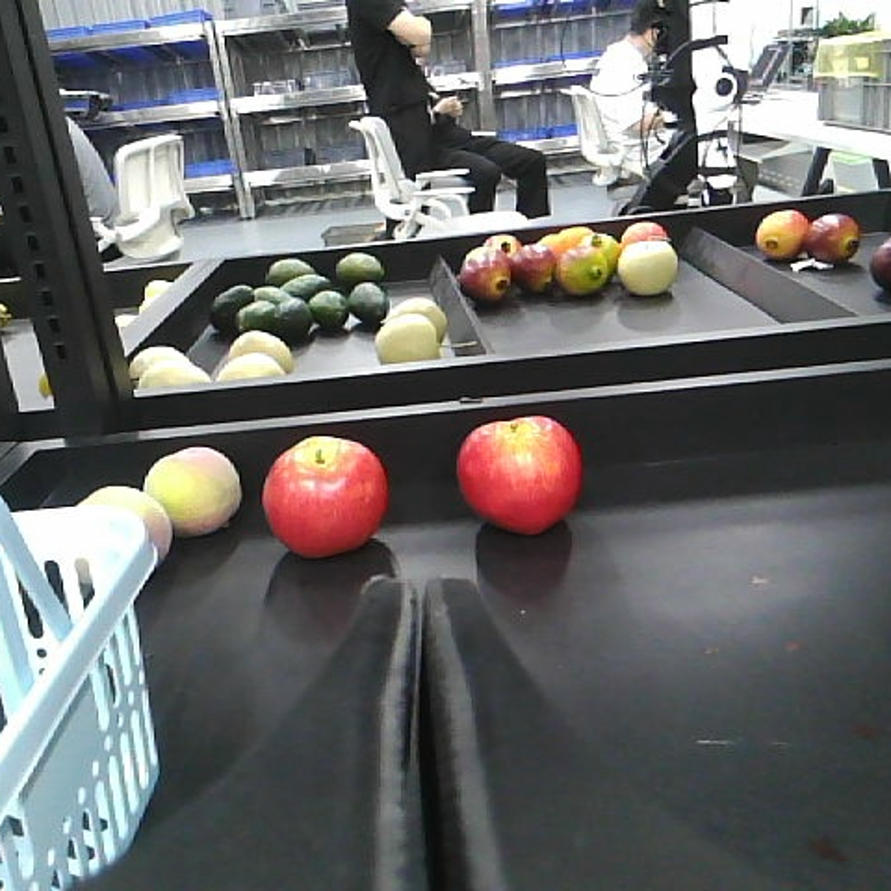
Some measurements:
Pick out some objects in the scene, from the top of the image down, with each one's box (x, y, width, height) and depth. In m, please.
red apple: [755, 210, 54, 52]; 1.396 m
dark red apple: [804, 213, 57, 52]; 1.338 m
red apple: [620, 221, 50, 24]; 1.448 m
red apple: [509, 243, 48, 50]; 1.375 m
red apple: [457, 247, 53, 56]; 1.349 m
red apple: [457, 416, 126, 119]; 0.685 m
red apple: [262, 436, 126, 121]; 0.683 m

